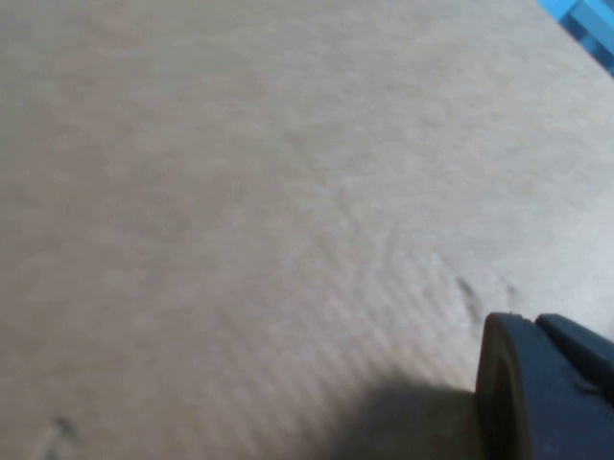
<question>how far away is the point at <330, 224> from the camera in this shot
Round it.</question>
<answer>~0.14 meters.</answer>
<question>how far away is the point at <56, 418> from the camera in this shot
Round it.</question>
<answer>~0.10 meters.</answer>
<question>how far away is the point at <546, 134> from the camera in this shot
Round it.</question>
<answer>~0.20 meters.</answer>
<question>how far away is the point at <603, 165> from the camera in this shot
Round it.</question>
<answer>~0.20 meters.</answer>
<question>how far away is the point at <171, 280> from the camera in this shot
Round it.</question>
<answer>~0.12 meters.</answer>
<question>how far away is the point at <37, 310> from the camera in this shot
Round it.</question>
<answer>~0.11 meters.</answer>
